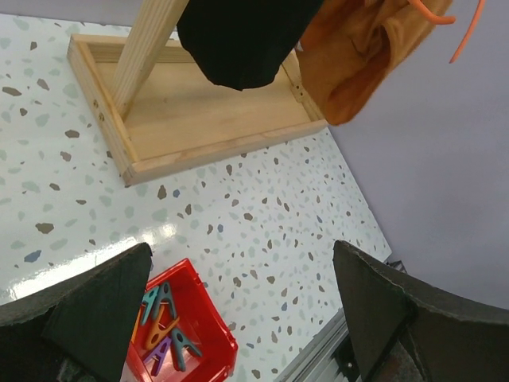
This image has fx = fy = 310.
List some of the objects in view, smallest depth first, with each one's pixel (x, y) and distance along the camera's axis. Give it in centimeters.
- black cloth: [238, 44], 38.4 cm
- plastic clothespin: [156, 333], 42.2 cm
- plastic clothespin: [160, 352], 42.2 cm
- plastic clothespin: [180, 341], 43.5 cm
- red plastic bin: [199, 320], 43.8 cm
- plastic clothespin: [164, 294], 44.4 cm
- wooden drying rack: [157, 114], 56.5 cm

